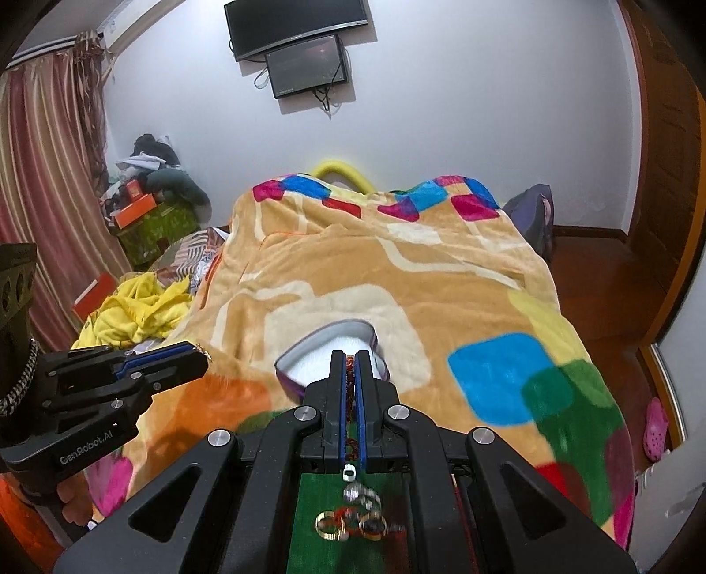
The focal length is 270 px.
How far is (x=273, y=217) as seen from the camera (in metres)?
0.65

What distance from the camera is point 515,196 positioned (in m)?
1.21

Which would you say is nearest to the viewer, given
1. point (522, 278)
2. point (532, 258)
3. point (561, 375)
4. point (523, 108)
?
point (561, 375)

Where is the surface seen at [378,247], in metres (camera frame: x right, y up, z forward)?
(0.051, 0.066, 0.396)

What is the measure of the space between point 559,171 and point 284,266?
165.6 cm

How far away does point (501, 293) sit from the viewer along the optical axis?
292 mm

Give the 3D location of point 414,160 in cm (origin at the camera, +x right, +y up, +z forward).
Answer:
(37.9, 70.4, 130.4)

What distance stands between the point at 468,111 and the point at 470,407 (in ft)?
4.73

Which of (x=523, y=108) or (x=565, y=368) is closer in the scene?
(x=565, y=368)

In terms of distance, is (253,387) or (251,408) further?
(253,387)

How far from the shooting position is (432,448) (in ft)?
0.20

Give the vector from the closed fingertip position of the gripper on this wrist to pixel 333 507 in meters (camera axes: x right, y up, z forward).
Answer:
(-0.009, -0.113, 0.017)

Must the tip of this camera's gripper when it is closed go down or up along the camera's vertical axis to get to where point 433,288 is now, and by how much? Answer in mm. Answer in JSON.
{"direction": "up", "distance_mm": 41}

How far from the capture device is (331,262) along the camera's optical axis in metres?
0.39

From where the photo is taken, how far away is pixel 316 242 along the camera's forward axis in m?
0.42

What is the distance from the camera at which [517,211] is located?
3.763ft

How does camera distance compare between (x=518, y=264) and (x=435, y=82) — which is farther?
(x=435, y=82)

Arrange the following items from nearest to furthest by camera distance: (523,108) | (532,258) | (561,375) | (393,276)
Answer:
1. (561,375)
2. (393,276)
3. (532,258)
4. (523,108)

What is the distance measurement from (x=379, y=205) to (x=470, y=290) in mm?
531

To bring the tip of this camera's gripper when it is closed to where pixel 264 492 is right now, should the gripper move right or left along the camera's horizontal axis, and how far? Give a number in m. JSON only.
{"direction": "left", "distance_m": 0.019}

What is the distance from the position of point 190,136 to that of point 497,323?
6.252 ft

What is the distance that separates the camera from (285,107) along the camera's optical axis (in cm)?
121.0

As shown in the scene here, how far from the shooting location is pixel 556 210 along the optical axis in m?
1.26

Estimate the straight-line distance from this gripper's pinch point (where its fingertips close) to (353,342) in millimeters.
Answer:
134

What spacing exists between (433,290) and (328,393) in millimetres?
265

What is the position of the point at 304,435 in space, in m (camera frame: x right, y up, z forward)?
(-0.012, -0.042, 0.071)

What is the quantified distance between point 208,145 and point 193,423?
1.74 m
